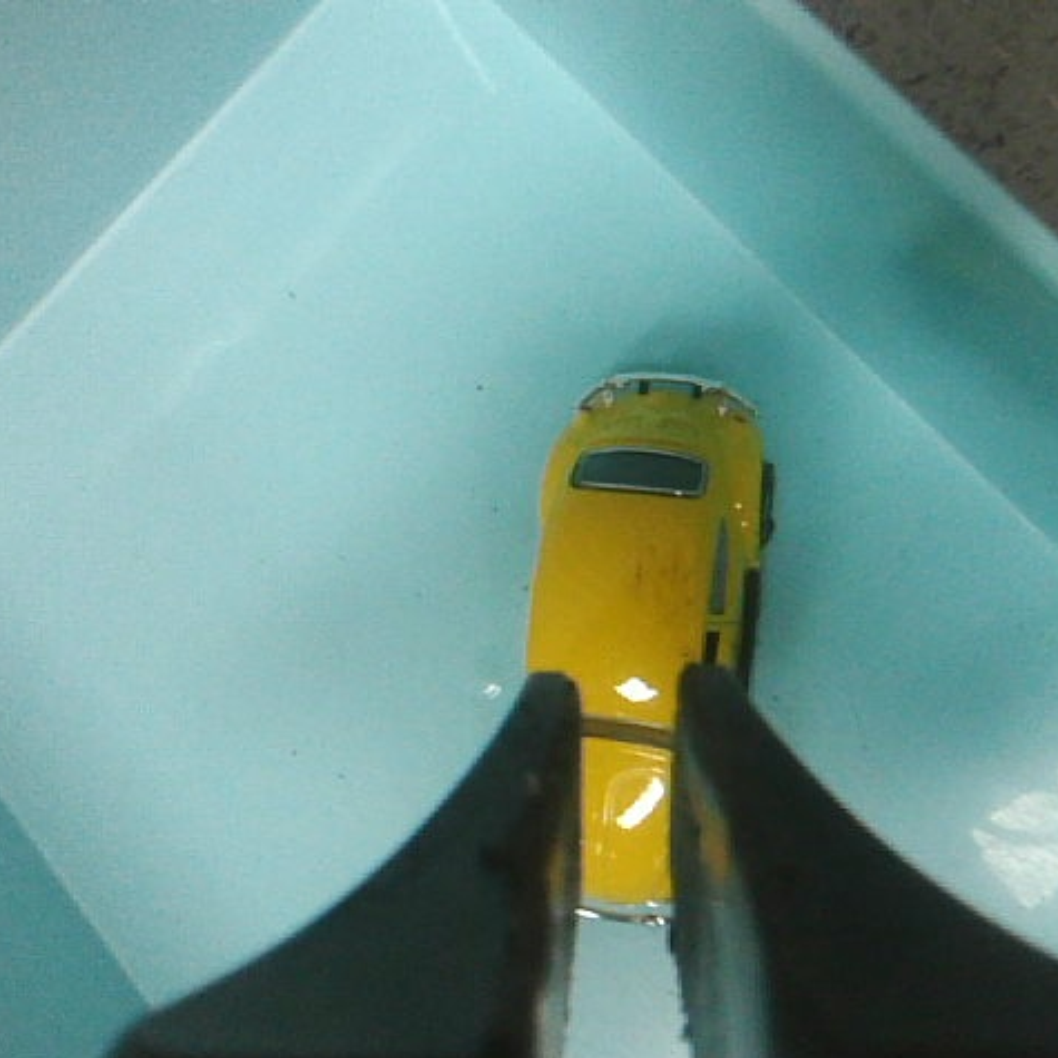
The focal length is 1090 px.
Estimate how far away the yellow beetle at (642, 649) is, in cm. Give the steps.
Physical size: about 10.4 cm
Edge pixels: (616, 916), (669, 377)
Size in the image = sqrt((669 - 616)^2 + (916 - 377)^2) = 542 px
Distance from the camera = focal length * physical size / size in the image = 1090 * 10.4 / 542 = 20.9 cm
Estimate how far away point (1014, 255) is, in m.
0.16
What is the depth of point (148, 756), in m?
0.26
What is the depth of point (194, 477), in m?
0.26
